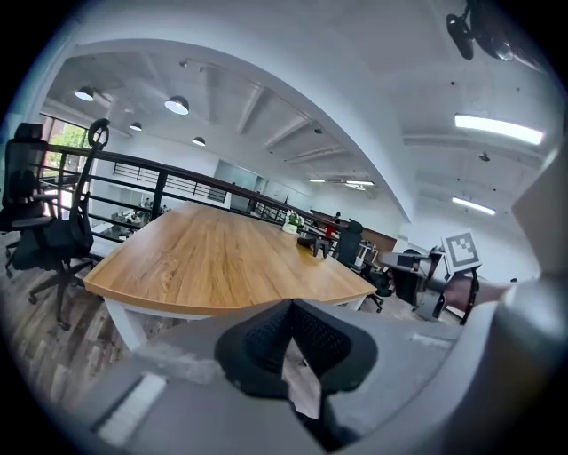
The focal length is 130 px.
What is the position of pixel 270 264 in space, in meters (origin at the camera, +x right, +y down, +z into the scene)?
(-0.057, 0.124, 0.470)

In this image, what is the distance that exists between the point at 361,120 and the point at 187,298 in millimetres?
2444

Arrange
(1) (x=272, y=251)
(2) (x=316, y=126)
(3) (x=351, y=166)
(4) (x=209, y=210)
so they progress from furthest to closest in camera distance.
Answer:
(3) (x=351, y=166), (2) (x=316, y=126), (4) (x=209, y=210), (1) (x=272, y=251)

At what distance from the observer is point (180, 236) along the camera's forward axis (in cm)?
39.1

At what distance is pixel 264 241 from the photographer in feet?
2.280

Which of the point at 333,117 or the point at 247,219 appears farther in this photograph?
the point at 333,117

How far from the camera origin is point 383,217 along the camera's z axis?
4.351 metres

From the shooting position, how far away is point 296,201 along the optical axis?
642.7 cm

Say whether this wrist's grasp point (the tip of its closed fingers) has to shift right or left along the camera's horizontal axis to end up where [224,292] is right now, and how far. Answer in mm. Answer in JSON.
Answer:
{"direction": "left", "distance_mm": 141}

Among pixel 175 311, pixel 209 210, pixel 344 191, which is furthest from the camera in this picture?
pixel 344 191

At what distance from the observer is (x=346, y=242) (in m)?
1.701

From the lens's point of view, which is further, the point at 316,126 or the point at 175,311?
the point at 316,126

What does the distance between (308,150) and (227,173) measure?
3779mm

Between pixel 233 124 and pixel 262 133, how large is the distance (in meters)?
1.232

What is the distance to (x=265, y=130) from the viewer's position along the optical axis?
14.143 ft

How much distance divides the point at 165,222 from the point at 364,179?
17.316 ft

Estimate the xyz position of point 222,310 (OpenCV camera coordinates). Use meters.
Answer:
(-0.121, 0.154, 0.219)

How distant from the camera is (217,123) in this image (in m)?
4.336

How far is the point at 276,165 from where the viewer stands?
6046 mm

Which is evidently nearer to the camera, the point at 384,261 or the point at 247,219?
the point at 384,261

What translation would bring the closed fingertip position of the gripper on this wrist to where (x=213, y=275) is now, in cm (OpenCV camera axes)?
(-18.4, 5.9, 18.4)

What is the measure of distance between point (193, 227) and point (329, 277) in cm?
61.8

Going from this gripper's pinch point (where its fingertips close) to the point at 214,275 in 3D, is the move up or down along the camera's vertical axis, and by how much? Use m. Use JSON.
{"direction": "down", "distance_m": 0.059}

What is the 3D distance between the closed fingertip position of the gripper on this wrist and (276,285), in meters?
0.273

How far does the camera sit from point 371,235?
15.281ft

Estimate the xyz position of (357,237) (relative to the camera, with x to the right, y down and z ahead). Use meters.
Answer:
(1.033, 0.117, 1.817)

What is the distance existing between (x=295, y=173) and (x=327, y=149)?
251.5 cm
